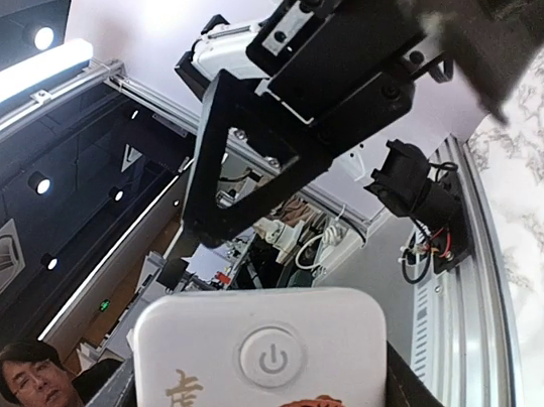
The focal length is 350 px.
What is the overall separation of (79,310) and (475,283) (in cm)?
432.8

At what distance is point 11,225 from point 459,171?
3601 mm

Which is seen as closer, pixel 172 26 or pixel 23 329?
pixel 172 26

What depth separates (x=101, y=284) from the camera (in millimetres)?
3914

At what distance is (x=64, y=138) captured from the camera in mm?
3065

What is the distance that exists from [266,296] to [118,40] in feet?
2.74

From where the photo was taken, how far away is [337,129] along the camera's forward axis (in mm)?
148

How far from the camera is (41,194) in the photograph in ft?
10.00

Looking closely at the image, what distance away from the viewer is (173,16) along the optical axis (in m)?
0.64

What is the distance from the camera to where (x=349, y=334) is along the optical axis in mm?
68

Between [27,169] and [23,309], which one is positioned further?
[23,309]

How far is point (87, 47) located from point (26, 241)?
10.981 ft

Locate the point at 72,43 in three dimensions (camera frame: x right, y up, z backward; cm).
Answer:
(-41.9, 33.6, -59.6)

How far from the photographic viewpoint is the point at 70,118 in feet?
10.01

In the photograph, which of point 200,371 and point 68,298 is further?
point 68,298

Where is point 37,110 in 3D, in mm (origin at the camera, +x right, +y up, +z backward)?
(-438, 173, -535)

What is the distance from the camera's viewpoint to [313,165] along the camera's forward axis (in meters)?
0.14

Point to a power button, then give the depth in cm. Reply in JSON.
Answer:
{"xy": [262, 363], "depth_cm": 6.3}
